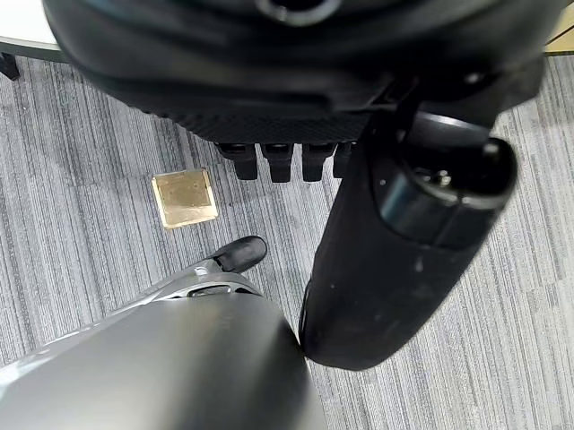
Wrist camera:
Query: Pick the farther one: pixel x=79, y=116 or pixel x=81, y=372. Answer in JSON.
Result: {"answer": "pixel x=79, y=116"}
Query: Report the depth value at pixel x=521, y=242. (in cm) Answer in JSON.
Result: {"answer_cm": 73.2}
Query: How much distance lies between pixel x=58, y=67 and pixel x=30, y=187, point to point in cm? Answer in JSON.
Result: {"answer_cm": 25.8}
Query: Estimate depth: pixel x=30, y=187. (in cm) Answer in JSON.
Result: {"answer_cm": 54.8}
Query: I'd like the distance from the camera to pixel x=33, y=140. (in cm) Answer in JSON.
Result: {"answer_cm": 55.0}
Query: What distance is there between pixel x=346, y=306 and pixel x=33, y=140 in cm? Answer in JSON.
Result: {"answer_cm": 76.7}
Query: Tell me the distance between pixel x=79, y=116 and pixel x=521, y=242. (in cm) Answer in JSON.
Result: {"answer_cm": 110.6}
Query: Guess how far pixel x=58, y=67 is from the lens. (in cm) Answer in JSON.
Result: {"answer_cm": 56.0}
